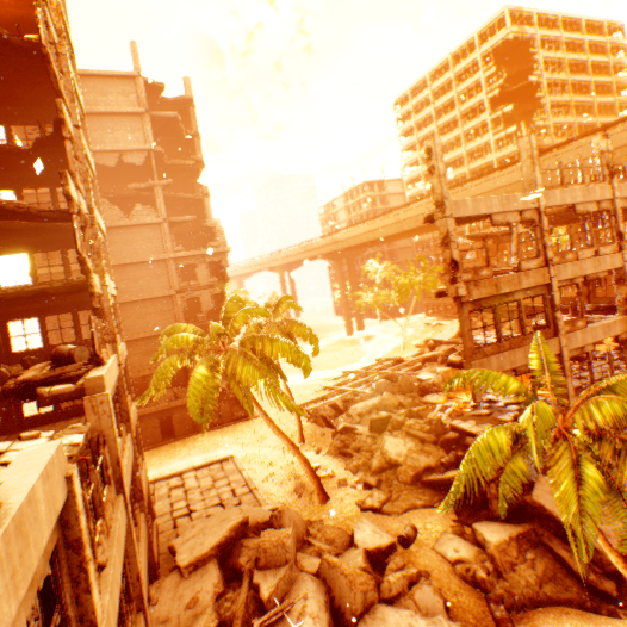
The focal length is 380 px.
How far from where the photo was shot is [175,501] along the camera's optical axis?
2153cm

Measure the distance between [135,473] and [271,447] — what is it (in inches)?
579

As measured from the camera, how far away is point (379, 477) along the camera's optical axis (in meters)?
20.3

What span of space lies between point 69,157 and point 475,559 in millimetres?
19671

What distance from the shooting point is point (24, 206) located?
11.6 meters

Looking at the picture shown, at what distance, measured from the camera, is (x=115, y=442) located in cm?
958

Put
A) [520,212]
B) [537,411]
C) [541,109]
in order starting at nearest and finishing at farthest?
[537,411] → [520,212] → [541,109]

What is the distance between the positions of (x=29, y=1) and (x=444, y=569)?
27.3 metres

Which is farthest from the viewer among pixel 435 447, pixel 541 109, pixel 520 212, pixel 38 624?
pixel 541 109

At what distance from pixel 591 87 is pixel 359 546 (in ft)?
230

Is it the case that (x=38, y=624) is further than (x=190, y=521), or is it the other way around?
(x=190, y=521)

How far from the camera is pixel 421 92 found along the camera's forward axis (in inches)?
2759

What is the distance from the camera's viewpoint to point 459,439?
20.9 meters

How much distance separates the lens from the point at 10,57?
1236 cm

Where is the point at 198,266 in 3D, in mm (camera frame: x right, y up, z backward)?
(-10213, 4224, -32780)

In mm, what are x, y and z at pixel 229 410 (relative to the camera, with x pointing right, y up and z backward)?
(-7622, -8552, -34255)

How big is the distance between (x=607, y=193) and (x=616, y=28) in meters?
64.8

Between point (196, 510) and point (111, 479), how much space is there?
13022mm

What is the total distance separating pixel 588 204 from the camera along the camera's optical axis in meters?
17.8

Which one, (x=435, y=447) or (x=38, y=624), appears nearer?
(x=38, y=624)

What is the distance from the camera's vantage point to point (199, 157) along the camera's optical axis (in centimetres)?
3528

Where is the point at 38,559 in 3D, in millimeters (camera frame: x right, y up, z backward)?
(-2607, -2313, -3605)
